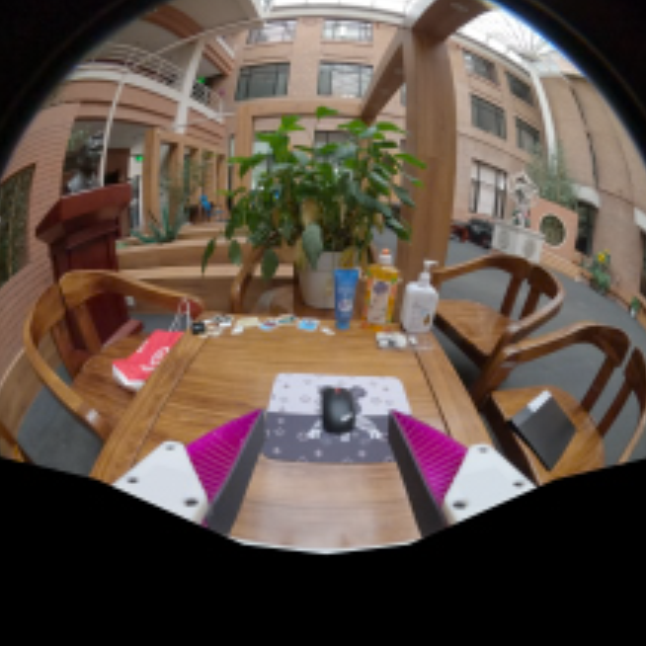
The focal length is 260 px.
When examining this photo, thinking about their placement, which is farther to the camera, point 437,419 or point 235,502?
point 437,419

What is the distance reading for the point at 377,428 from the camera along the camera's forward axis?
1.341 ft

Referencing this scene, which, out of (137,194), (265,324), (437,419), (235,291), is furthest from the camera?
(137,194)

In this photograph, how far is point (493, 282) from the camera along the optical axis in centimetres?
310.1

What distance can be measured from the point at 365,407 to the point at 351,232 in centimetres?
80.4

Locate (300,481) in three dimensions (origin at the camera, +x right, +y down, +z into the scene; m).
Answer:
(-0.032, 0.225, 0.317)

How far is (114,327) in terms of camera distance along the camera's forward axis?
1368mm

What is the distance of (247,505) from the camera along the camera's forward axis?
27.2cm

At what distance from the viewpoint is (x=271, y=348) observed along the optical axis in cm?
61.0

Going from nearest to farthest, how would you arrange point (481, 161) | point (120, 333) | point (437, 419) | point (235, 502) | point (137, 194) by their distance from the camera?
1. point (235, 502)
2. point (437, 419)
3. point (120, 333)
4. point (137, 194)
5. point (481, 161)

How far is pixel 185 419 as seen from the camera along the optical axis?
0.391 m

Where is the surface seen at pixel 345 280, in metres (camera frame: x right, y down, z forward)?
(0.056, -0.108, 0.646)

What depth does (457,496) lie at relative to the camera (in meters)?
0.065

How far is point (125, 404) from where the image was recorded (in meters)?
0.588

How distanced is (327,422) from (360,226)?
0.906 meters

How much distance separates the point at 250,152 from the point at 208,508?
5054 mm

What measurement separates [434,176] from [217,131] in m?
6.678

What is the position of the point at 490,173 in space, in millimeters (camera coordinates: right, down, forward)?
(4659, -4159, 5133)

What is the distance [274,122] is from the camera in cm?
499.7

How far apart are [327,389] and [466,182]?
7274 mm

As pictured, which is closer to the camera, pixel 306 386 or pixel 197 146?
pixel 306 386

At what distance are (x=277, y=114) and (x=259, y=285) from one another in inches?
155.50

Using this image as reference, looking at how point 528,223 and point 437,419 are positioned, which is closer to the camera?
point 437,419
